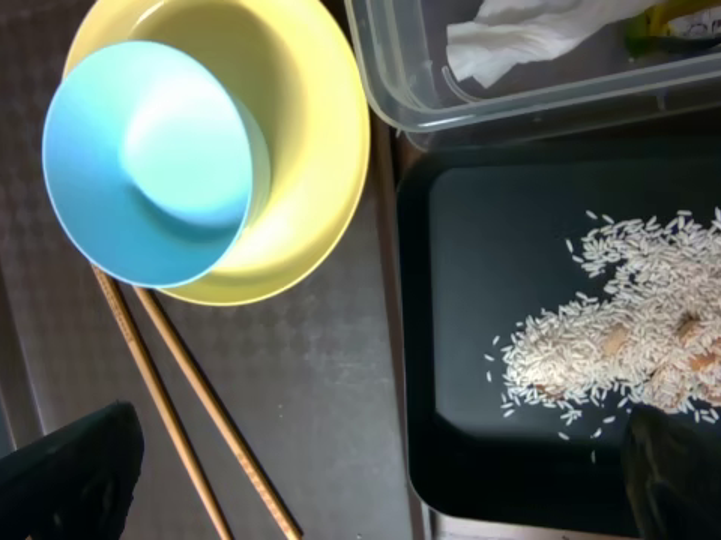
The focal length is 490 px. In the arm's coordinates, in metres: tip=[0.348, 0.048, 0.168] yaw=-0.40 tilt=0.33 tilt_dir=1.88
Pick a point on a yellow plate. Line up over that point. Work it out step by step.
Yellow plate: at (305, 195)
Where the gripper would land: (449, 277)
Gap right in the image: about -0.081 m
Gap up in the image: about 0.043 m
Image right, in the arm's axes = (cos(yaw), sin(yaw)) = (cos(-0.40), sin(-0.40)) = (0.921, -0.389)
Image up, in the arm's axes = (-sin(yaw), cos(yaw)) = (0.389, 0.921)
Move = gap right * image right + gap up * image up = -0.081 * (0.921, -0.389) + 0.043 * (0.389, 0.921) = (-0.058, 0.071) m
Target = tip + move = (0.348, 0.048) + (-0.058, 0.071) = (0.290, 0.119) m
Length of the move = sqrt((-0.058)^2 + 0.071^2) = 0.092 m
Lined up before the move (within 0.02 m)? 0.092 >= 0.02, so no
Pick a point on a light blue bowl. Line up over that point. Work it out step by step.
Light blue bowl: at (146, 158)
Where the gripper would land: (449, 277)
Gap right in the image: about -0.180 m
Gap up in the image: about 0.064 m
Image right, in the arm's axes = (cos(yaw), sin(yaw)) = (cos(-0.40), sin(-0.40)) = (0.921, -0.389)
Image up, in the arm's axes = (-sin(yaw), cos(yaw)) = (0.389, 0.921)
Move = gap right * image right + gap up * image up = -0.180 * (0.921, -0.389) + 0.064 * (0.389, 0.921) = (-0.141, 0.129) m
Target = tip + move = (0.348, 0.048) + (-0.141, 0.129) = (0.207, 0.177) m
Length of the move = sqrt((-0.141)^2 + 0.129^2) = 0.191 m
Lined up before the move (within 0.02 m)? 0.191 >= 0.02, so no
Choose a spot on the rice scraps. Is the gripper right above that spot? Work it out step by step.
Rice scraps: at (666, 324)
Where the gripper would land: (449, 277)
Gap right in the image: about 0.107 m
Gap up in the image: about -0.018 m
Image right, in the arm's axes = (cos(yaw), sin(yaw)) = (cos(-0.40), sin(-0.40)) = (0.921, -0.389)
Image up, in the arm's axes = (-sin(yaw), cos(yaw)) = (0.389, 0.921)
Move = gap right * image right + gap up * image up = 0.107 * (0.921, -0.389) + (-0.018) * (0.389, 0.921) = (0.092, -0.058) m
Target = tip + move = (0.348, 0.048) + (0.092, -0.058) = (0.440, -0.010) m
Length of the move = sqrt(0.092^2 + (-0.058)^2) = 0.109 m
Lined up (within 0.02 m)? 0.109 >= 0.02, so no
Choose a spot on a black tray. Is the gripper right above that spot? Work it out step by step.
Black tray: at (502, 225)
Where the gripper would land: (449, 277)
Gap right in the image: about 0.027 m
Gap up in the image: about 0.030 m
Image right, in the arm's axes = (cos(yaw), sin(yaw)) = (cos(-0.40), sin(-0.40)) = (0.921, -0.389)
Image up, in the arm's axes = (-sin(yaw), cos(yaw)) = (0.389, 0.921)
Move = gap right * image right + gap up * image up = 0.027 * (0.921, -0.389) + 0.030 * (0.389, 0.921) = (0.037, 0.017) m
Target = tip + move = (0.348, 0.048) + (0.037, 0.017) = (0.385, 0.065) m
Length of the move = sqrt(0.037^2 + 0.017^2) = 0.041 m
Lined up (within 0.02 m)? 0.041 >= 0.02, so no
